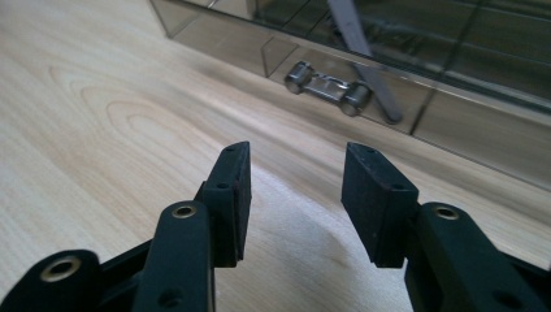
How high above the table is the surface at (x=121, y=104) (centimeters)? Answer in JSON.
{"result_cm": 0}
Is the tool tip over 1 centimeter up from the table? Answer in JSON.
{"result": true}
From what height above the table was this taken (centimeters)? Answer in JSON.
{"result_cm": 12}
